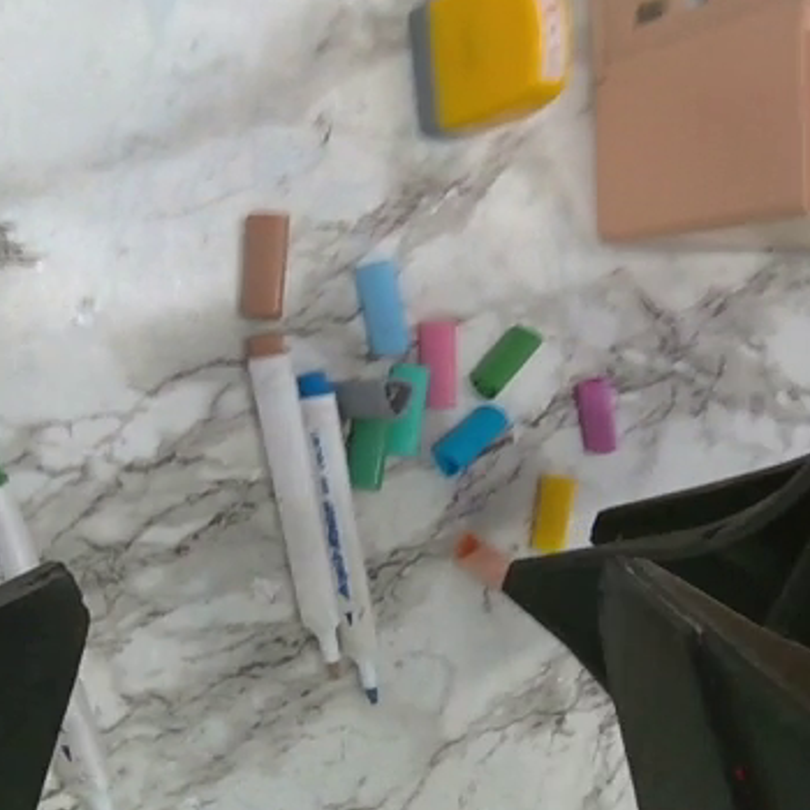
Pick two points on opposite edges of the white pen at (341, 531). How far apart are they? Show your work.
Physical size ≈ 11.1 cm
Opposite edges: (314, 374), (371, 703)
Apparent size = sqrt((371 - 314)^2 + (703 - 374)^2) = 334 px
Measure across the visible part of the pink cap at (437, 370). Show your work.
Physical size ≈ 3.0 cm
Opposite edges: (437, 320), (437, 408)
Apparent size = 408 - 320 = 88 px
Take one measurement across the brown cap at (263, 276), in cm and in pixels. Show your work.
Physical size ≈ 3.0 cm
Opposite edges: (261, 319), (267, 215)
Apparent size = sqrt((267 - 261)^2 + (319 - 215)^2) = 104 px
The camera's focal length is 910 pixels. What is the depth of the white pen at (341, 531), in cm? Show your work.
Depth = focal length * physical size / apparent size = 910 * 11.1 / 334 = 30.2 cm
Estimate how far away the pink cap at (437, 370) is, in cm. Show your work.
Depth = focal length * physical size / apparent size = 910 * 3.0 / 88 = 31.0 cm
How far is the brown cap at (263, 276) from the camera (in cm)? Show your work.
Depth = focal length * physical size / apparent size = 910 * 3.0 / 104 = 26.2 cm
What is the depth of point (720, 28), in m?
0.319
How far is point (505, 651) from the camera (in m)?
0.353
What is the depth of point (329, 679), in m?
0.300
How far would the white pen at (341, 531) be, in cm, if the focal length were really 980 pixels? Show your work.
Depth = focal length * physical size / apparent size = 980 * 11.1 / 334 = 32.6 cm
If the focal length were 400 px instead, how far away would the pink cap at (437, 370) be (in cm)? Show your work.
Depth = focal length * physical size / apparent size = 400 * 3.0 / 88 = 13.6 cm
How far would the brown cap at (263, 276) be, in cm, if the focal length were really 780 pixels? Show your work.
Depth = focal length * physical size / apparent size = 780 * 3.0 / 104 = 22.5 cm
